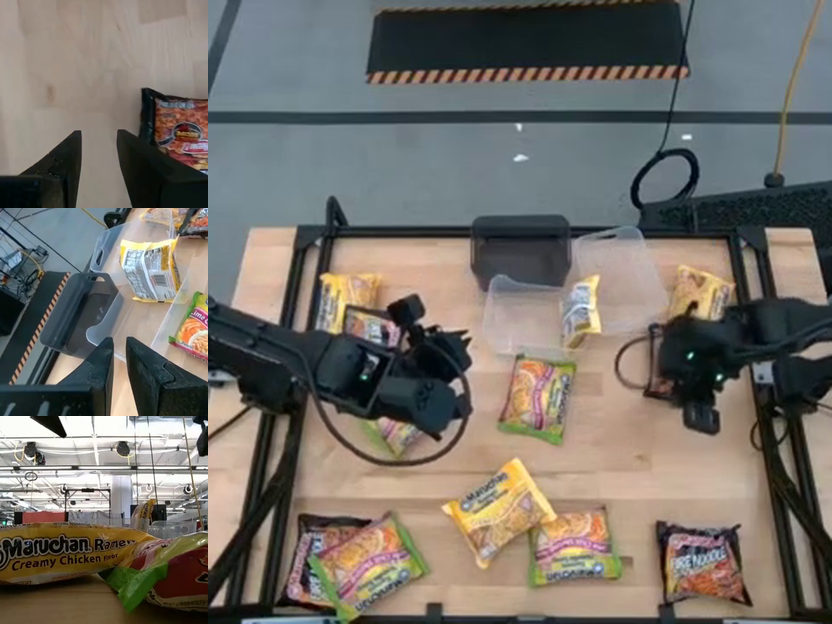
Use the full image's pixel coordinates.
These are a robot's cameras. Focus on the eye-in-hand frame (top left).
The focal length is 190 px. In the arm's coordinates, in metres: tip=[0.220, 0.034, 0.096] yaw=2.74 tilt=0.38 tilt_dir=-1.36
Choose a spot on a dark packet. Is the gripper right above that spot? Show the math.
Dark packet: pixel (207, 135)
Spot straight below the gripper: (110, 118)
Gap right in the picture: about 0.087 m
Gap up in the picture: about -0.011 m
Picture right, in the arm's axes = (cos(yaw), sin(yaw)) = (cos(2.74), sin(2.74)) = (-0.920, 0.391)
Picture up, in the arm's axes = (-sin(yaw), cos(yaw)) = (-0.391, -0.920)
Move = gap right * picture right + gap up * picture up = 0.087 * (-0.920, 0.391) + (-0.011) * (-0.391, -0.920) = (-0.076, 0.044) m
Goal = tip + move = (0.220, 0.034) + (-0.076, 0.044) = (0.144, 0.078) m
Length of the move = sqrt((-0.076)^2 + 0.044^2) = 0.088 m
Lined up (within 0.02 m)? 0.088 >= 0.02, so no
